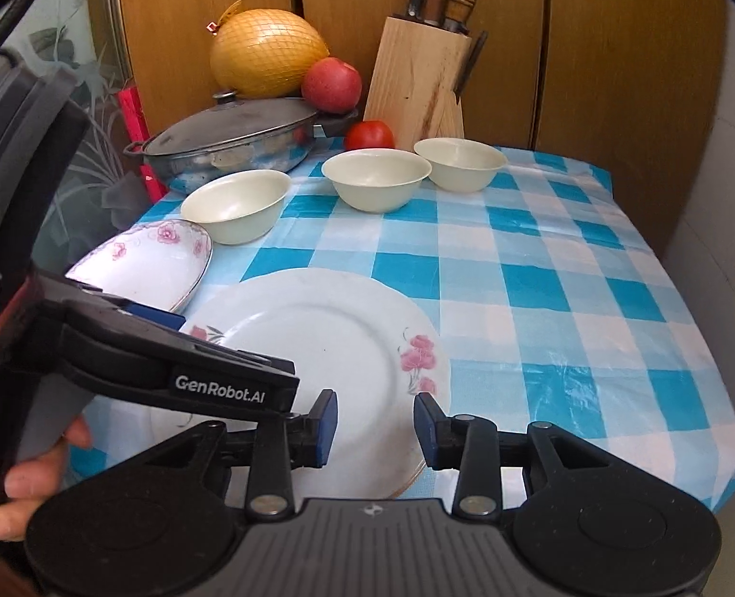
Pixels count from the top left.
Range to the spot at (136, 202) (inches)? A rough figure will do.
Approximately 31 in.
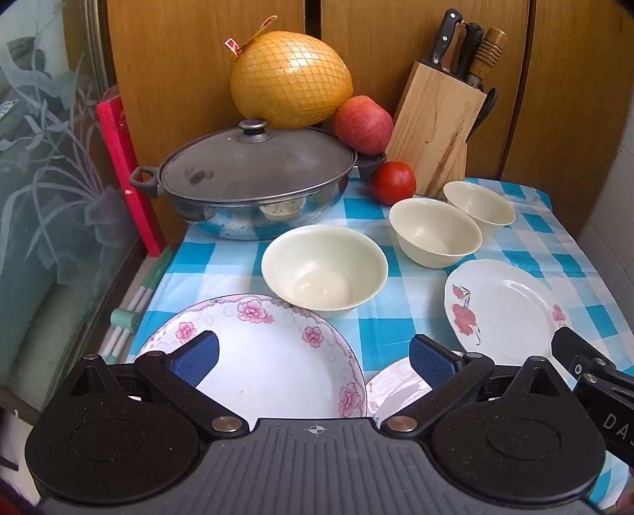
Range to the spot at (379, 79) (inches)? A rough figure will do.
Approximately 16 in.
